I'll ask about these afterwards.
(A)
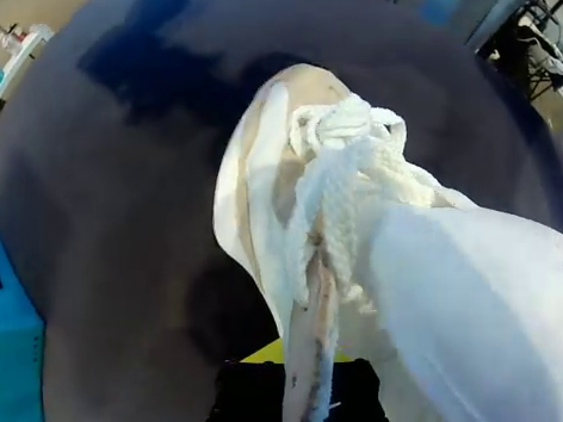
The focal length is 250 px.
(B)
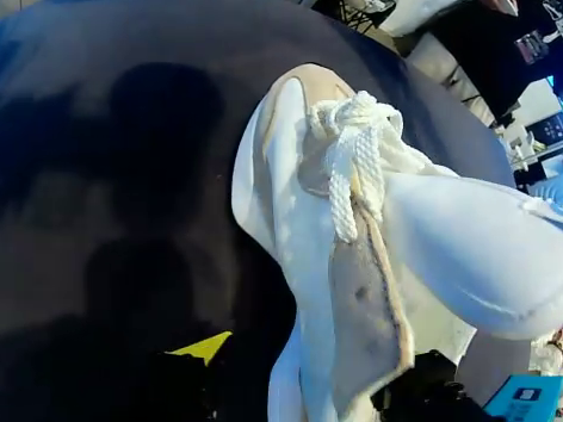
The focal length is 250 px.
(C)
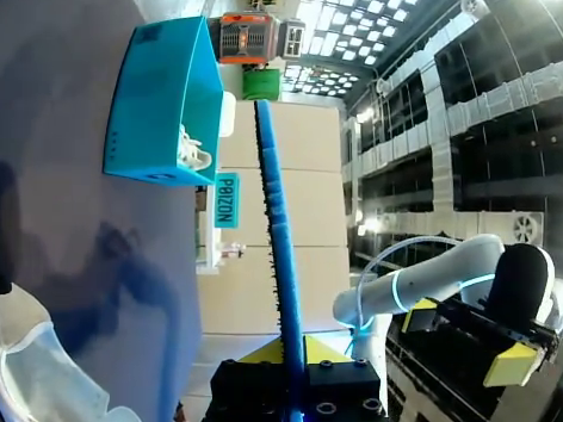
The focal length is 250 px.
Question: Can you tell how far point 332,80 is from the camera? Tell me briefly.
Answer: The distance between the lens and point 332,80 is 778.2 cm.

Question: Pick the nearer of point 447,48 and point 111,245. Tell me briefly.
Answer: Between point 447,48 and point 111,245, the one closer to the camera is point 111,245.

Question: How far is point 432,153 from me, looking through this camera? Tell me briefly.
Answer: The distance between the lens and point 432,153 is 527.7 cm.

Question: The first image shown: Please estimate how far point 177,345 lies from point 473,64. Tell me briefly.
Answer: The straight-line distance between point 177,345 and point 473,64 is 49.7 cm.

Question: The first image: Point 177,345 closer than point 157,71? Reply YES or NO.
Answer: YES

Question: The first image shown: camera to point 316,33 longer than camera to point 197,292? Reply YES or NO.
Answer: YES

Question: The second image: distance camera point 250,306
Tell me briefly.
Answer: Along the camera's viewing axis, point 250,306 is 15.0 cm out.

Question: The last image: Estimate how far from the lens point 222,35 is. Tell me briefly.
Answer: Point 222,35 sits 283.7 cm from the camera.

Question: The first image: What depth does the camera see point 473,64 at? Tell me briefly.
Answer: Point 473,64 sits 23.8 cm from the camera.

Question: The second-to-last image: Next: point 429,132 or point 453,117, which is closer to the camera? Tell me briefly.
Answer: Comparing point 429,132 and point 453,117, the smaller distance from the camera belongs to point 429,132.

